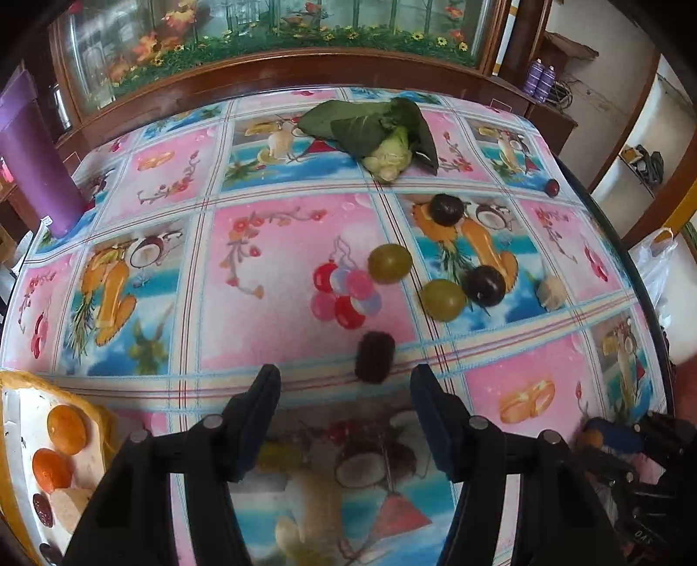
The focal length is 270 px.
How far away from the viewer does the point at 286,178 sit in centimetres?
20.5

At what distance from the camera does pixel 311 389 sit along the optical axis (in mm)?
129

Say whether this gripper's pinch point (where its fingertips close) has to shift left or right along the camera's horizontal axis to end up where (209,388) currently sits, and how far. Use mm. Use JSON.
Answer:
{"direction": "left", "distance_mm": 71}

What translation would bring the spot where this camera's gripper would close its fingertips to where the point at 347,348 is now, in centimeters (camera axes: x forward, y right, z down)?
(1.0, 0.2, -0.9)

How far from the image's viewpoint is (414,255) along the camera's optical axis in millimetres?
174

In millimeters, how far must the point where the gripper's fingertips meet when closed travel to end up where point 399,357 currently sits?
32

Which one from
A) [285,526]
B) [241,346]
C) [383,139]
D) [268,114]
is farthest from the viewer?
[268,114]

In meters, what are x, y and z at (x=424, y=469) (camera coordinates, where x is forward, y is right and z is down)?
(0.112, 0.040, 0.086)

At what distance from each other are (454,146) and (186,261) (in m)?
0.296

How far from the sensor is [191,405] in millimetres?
118

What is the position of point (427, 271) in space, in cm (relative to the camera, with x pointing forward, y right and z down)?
(16.8, 5.4, -1.9)

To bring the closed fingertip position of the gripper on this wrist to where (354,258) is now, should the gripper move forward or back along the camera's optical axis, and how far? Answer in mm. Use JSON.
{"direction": "forward", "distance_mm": 38}

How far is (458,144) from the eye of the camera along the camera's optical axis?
0.257 meters

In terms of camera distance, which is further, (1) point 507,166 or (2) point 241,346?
(1) point 507,166

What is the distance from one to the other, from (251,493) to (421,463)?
87 mm

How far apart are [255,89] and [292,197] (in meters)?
0.939

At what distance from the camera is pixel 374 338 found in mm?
141

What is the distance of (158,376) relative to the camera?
123 mm

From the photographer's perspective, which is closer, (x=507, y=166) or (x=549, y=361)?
(x=549, y=361)

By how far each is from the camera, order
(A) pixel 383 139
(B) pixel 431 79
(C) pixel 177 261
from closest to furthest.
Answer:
(C) pixel 177 261, (A) pixel 383 139, (B) pixel 431 79

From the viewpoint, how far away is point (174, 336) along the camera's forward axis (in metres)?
0.136

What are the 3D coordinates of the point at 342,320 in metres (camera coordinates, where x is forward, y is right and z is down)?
(0.148, -0.001, 0.011)

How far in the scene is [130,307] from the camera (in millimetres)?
142

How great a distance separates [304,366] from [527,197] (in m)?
0.284

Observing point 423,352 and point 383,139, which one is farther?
point 383,139

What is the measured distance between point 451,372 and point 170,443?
13.7 cm

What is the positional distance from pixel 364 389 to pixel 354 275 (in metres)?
0.069
